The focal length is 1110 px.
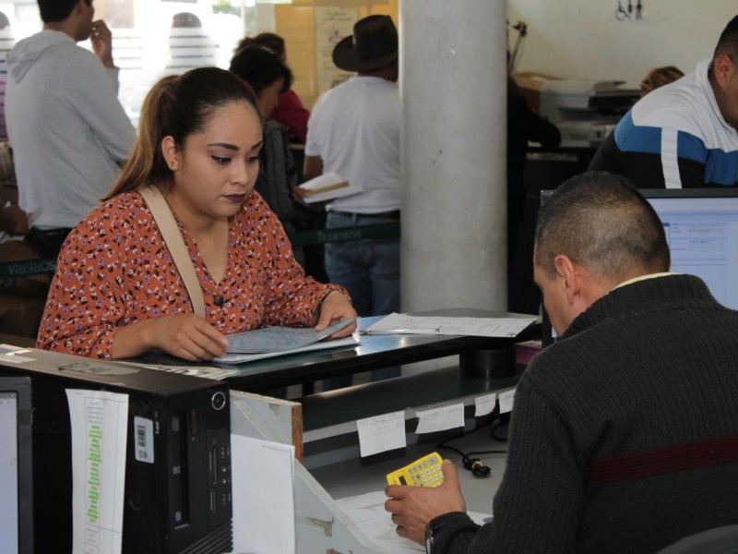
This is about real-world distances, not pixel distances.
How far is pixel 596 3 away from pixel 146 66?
9.37ft

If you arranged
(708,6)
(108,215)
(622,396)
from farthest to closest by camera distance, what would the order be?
(708,6) > (108,215) > (622,396)

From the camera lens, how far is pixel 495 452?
8.14 ft

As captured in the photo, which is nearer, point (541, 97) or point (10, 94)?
point (10, 94)

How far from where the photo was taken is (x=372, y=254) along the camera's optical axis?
4.58 meters

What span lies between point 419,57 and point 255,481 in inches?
97.8

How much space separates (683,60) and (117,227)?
478 centimetres

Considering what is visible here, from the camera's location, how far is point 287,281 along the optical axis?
2717 mm

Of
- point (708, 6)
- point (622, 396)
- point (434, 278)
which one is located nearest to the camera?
point (622, 396)

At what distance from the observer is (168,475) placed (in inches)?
60.9

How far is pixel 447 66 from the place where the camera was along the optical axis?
385 cm

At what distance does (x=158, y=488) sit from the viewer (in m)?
1.55

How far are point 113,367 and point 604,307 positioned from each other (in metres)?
0.74

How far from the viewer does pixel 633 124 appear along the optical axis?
2.95 meters

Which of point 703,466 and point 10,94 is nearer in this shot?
point 703,466

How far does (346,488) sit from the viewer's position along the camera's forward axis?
2248mm

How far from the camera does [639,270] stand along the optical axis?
64.2 inches

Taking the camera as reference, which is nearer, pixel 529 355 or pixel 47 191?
pixel 529 355

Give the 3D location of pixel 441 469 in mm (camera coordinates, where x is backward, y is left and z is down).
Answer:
(-1966, -128, 340)

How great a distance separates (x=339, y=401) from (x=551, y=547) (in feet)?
2.84

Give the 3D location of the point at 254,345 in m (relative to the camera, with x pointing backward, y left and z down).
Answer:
(-2.20, 0.23, 0.14)

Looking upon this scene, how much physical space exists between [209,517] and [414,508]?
1.22ft

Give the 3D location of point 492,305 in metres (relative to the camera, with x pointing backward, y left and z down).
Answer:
(-4.09, -0.45, 0.10)
